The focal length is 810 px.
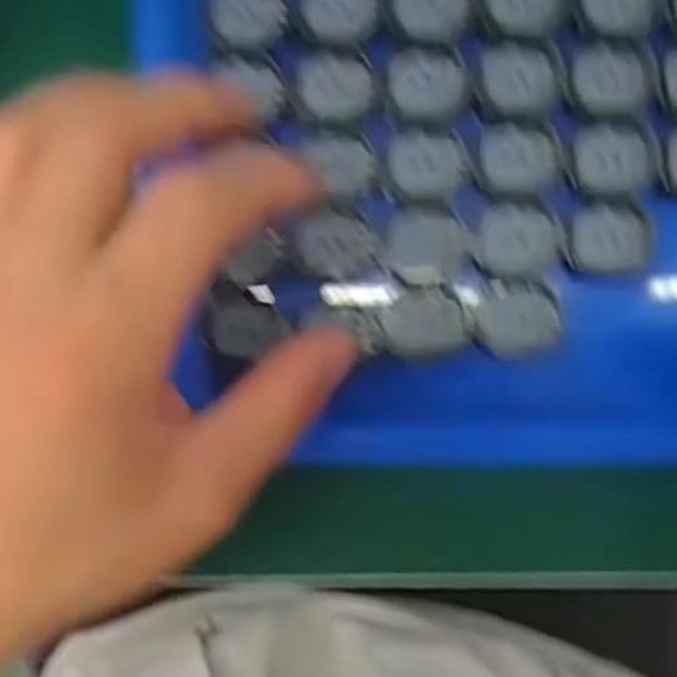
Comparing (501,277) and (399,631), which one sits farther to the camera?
(399,631)

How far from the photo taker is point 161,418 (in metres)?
0.178

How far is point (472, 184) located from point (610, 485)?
0.396 feet

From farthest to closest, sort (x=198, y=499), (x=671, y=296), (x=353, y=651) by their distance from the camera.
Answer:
(x=353, y=651) → (x=671, y=296) → (x=198, y=499)

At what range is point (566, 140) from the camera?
10.35 inches

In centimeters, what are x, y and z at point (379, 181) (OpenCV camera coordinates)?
(1.3, -5.1, 26.4)

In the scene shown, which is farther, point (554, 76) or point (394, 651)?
point (394, 651)

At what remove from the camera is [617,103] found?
262 millimetres

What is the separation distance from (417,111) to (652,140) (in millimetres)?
77

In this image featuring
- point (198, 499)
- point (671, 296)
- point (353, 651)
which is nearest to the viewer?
point (198, 499)

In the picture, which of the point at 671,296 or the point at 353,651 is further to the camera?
the point at 353,651

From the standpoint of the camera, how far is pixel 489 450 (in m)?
0.276

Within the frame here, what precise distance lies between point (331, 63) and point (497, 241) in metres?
0.080

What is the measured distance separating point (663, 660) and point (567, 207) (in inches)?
12.67

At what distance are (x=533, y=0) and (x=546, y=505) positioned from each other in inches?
6.94

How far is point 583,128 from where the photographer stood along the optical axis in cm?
26.3

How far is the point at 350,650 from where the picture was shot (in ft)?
1.240

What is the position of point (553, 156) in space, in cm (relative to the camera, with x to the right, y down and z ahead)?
(7.0, -5.9, 26.3)

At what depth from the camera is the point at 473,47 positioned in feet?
0.860

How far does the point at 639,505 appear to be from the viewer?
0.284m

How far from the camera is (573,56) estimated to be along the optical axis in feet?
0.859

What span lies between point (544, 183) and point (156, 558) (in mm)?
167

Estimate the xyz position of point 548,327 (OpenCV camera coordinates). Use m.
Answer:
(0.068, -0.004, 0.261)
